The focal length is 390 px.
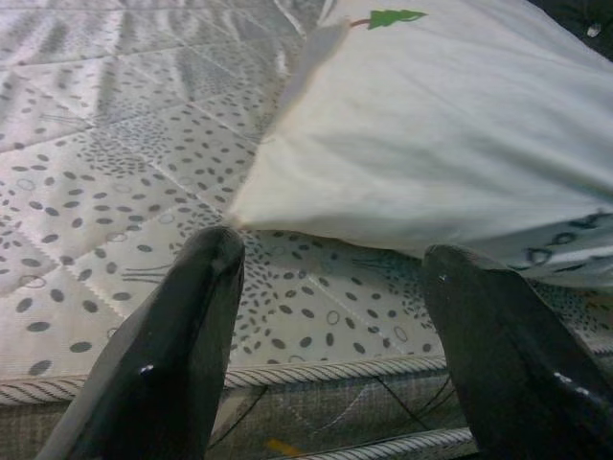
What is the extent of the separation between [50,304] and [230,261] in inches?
6.42

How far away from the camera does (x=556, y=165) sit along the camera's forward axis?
232 millimetres

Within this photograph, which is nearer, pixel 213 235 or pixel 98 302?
pixel 213 235

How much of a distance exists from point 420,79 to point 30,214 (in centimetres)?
25.6

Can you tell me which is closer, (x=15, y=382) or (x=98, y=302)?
(x=15, y=382)

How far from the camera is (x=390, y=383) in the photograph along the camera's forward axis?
0.803 ft

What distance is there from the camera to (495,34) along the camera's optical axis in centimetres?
28.4

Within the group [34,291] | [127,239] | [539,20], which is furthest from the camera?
[539,20]

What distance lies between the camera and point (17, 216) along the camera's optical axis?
227 mm

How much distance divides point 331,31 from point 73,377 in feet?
0.975

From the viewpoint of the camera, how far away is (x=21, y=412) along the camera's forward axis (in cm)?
16.9

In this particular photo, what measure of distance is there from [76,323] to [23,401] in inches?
1.54

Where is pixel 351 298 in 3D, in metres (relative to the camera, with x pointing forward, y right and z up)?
(0.273, 0.027, -0.048)

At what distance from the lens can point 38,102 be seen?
0.307 meters

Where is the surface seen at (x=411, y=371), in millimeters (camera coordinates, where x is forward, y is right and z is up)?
(252, 64, -92)

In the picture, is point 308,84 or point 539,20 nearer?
point 308,84

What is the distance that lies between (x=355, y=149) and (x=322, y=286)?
0.095 m

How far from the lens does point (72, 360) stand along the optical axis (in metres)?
0.183

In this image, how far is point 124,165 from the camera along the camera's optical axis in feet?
0.942

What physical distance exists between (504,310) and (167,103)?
0.368m

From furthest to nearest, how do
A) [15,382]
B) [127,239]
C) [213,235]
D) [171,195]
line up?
[171,195], [127,239], [15,382], [213,235]

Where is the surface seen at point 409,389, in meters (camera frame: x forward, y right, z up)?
(0.251, 0.063, -0.103)

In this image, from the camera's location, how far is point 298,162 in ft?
0.817
